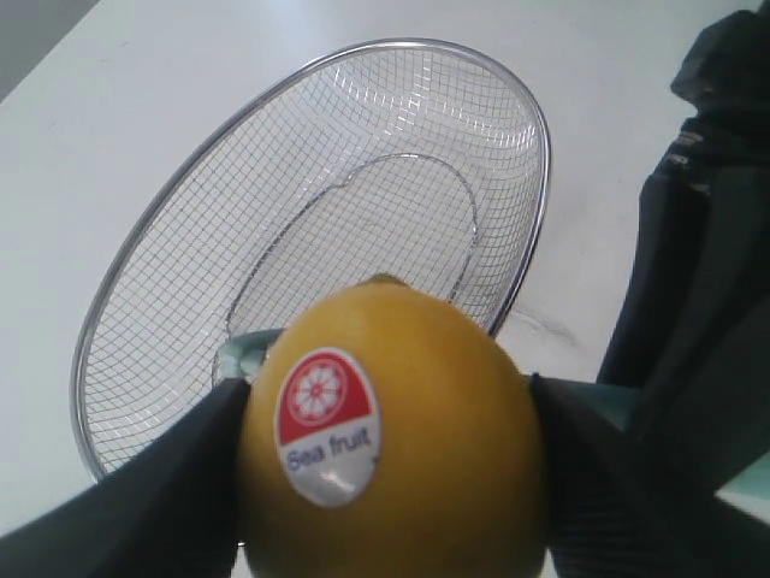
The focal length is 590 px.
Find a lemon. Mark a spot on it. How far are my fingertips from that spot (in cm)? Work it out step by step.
Where the fingertips would meet: at (391, 420), depth ≈ 12.0 cm
Lemon: at (391, 440), depth ≈ 8.7 cm
Ahead = object depth − fingertip depth = 8.7 − 12.0 = -3.3 cm
Right of the fingertips ≈ 0.0 cm
Down from the fingertips ≈ -0.6 cm
Straight-line distance = √(ahead² + right² + down²) = √((-3.3)² + 0.0² + (-0.6)²) = 3.4 cm
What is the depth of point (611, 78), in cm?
40.2
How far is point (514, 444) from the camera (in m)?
0.093
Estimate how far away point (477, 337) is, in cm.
10.2
